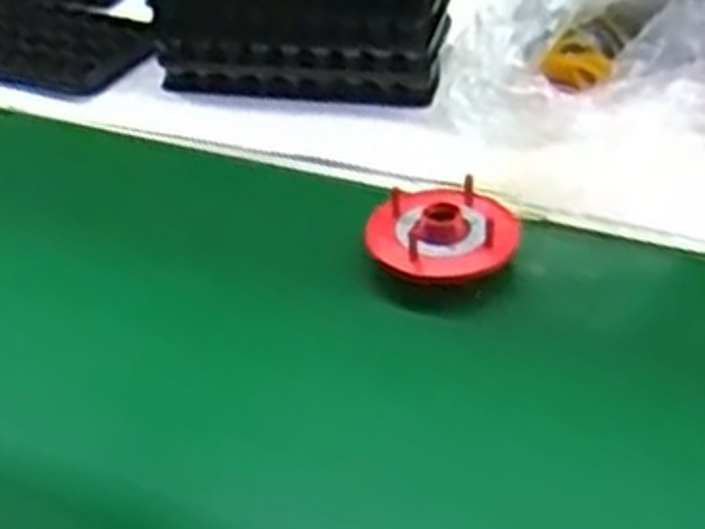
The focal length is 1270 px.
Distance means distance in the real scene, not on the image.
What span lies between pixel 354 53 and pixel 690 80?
22.2cm

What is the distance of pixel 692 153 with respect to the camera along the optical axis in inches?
30.40

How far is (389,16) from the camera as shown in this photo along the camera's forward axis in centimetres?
86.1

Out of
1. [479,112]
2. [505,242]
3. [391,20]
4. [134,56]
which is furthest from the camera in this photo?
[134,56]

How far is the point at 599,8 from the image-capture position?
0.887 m

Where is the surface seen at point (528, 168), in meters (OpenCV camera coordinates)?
(0.103, -0.056, 0.759)

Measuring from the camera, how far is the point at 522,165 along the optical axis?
0.760m

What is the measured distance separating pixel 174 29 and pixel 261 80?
71 millimetres

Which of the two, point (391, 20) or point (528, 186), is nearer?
point (528, 186)

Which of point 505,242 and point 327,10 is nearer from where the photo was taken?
point 505,242

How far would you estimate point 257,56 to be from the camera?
89.6cm

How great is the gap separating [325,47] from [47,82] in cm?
21.9

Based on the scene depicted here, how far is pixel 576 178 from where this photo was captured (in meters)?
0.751

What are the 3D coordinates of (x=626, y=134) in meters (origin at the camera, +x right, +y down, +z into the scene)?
(0.162, -0.077, 0.768)

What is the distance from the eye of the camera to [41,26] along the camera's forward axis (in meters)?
0.975

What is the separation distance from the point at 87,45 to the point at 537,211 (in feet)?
1.281

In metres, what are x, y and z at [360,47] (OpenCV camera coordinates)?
(0.005, -0.149, 0.878)

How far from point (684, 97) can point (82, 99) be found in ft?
1.365

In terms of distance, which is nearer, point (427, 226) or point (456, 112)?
point (427, 226)

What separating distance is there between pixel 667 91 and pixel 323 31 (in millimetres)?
231

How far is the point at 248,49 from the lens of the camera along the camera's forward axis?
895 mm

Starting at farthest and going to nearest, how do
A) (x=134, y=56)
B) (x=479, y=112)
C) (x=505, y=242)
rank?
(x=134, y=56), (x=479, y=112), (x=505, y=242)

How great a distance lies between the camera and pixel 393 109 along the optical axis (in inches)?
35.04
